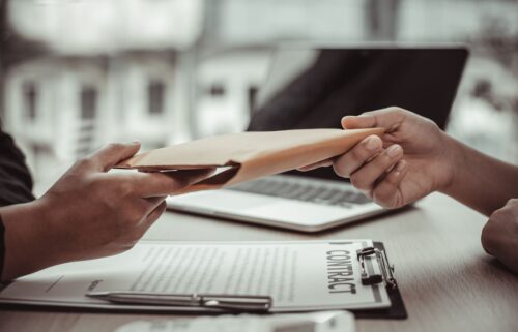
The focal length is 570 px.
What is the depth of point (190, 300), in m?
0.555
